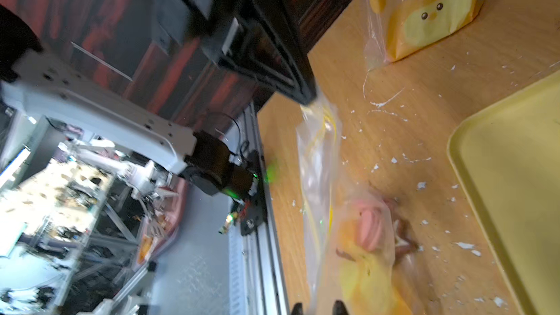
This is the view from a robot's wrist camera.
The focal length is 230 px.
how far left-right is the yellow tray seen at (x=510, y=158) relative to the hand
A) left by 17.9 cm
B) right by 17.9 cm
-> B
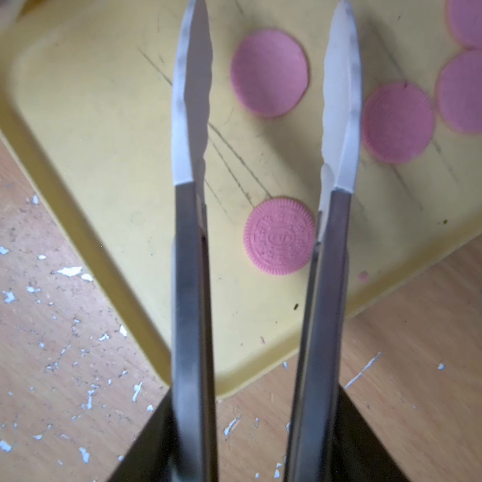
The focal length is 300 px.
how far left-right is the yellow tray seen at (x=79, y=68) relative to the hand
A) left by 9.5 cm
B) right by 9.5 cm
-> A
